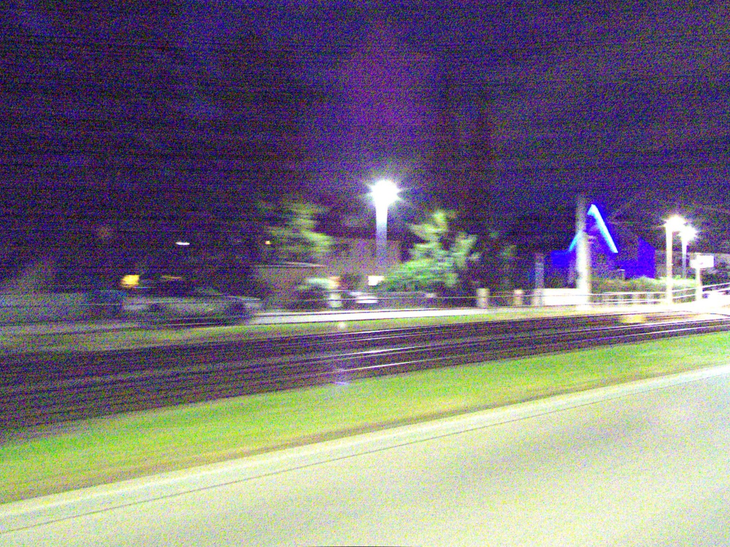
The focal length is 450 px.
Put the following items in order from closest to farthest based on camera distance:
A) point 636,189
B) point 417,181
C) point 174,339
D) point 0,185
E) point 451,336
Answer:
1. point 174,339
2. point 451,336
3. point 0,185
4. point 636,189
5. point 417,181

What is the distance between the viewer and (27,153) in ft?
66.4

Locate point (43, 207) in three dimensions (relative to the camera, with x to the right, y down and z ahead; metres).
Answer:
(-11.66, -2.31, 16.22)

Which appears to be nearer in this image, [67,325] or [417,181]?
[67,325]

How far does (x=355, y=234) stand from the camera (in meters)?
41.1

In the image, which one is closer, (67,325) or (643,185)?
(67,325)

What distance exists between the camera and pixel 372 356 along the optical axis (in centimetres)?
958

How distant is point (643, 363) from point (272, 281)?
680 inches

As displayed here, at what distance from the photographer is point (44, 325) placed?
13.9 meters

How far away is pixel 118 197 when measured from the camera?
18896 millimetres

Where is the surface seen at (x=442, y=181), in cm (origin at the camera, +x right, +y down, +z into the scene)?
(472, -537, 2730)

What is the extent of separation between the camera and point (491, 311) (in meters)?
19.0

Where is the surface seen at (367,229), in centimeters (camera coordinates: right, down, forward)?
(18, -391, 4172)

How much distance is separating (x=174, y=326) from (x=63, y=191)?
7688 mm

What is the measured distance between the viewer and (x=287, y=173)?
2290 cm

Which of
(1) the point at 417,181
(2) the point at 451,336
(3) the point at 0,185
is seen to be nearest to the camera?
(2) the point at 451,336

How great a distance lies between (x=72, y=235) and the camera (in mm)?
17698

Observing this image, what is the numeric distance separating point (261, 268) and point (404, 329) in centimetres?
1068

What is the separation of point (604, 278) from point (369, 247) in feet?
64.1

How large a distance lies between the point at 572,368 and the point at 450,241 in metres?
20.6

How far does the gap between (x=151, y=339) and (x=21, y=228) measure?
9.02m

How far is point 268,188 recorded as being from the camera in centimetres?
1991
